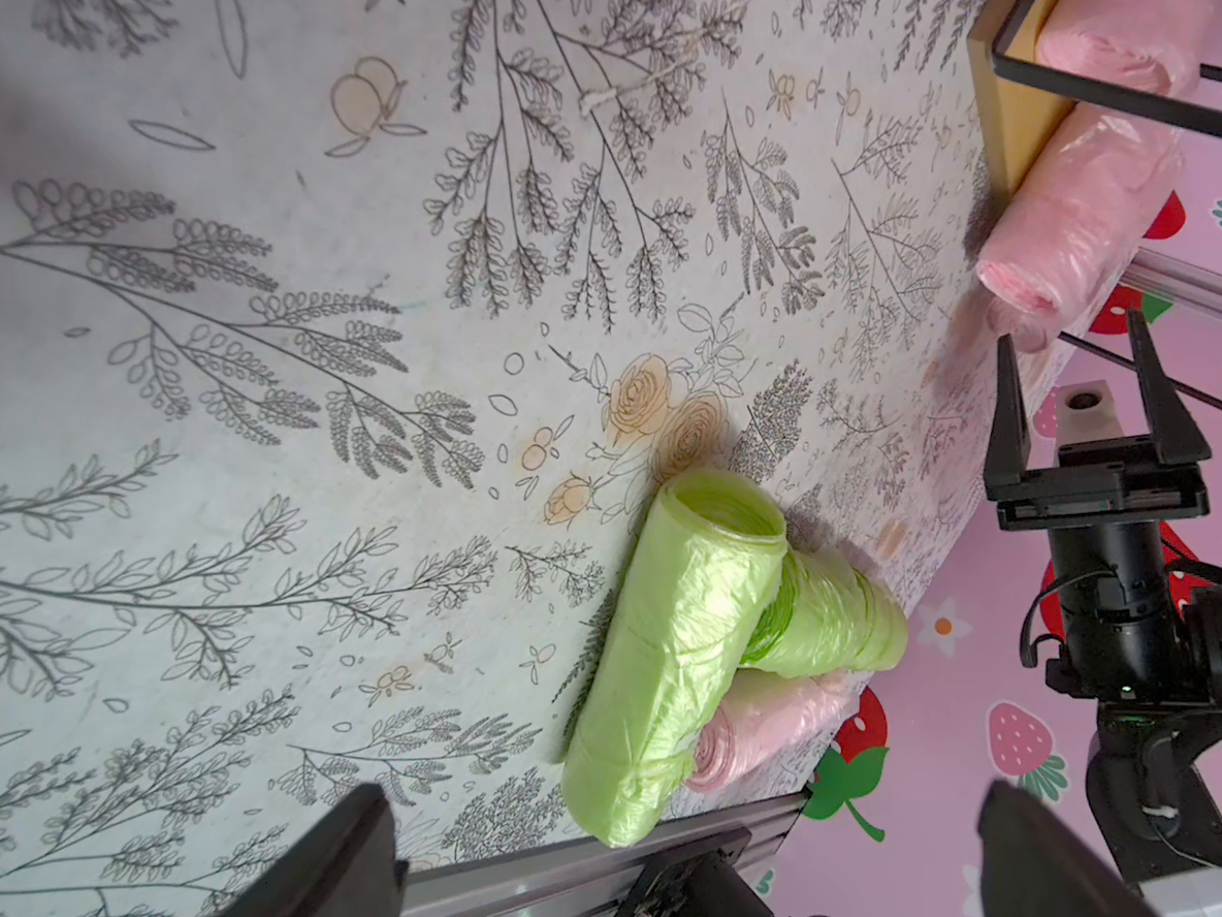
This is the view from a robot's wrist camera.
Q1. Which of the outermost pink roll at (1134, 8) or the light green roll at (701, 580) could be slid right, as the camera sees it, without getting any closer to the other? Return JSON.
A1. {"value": "the outermost pink roll"}

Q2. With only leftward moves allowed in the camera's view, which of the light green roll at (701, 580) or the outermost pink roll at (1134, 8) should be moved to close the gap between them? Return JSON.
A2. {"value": "the outermost pink roll"}

